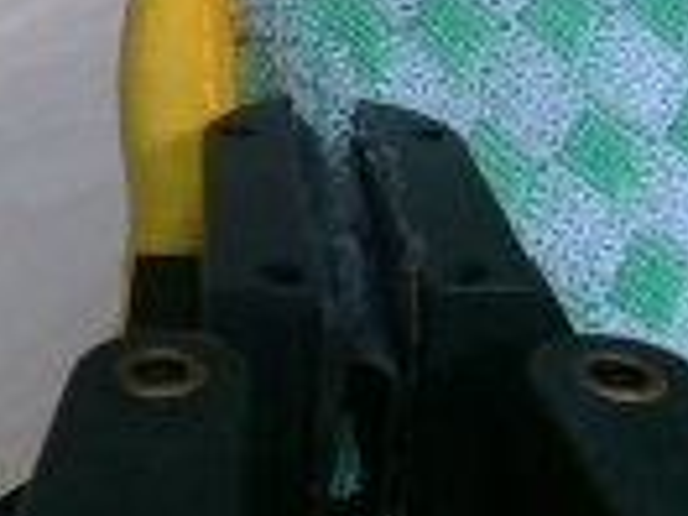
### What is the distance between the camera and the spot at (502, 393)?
Looks like 3.2 inches.

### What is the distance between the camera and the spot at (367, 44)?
Looks like 5.0 inches.

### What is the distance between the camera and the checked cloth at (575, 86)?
Looks like 5.5 inches.

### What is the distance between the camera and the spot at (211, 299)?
Looks like 3.2 inches.

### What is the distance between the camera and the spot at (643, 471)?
Looks like 2.7 inches.

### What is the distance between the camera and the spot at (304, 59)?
Looks like 4.8 inches.

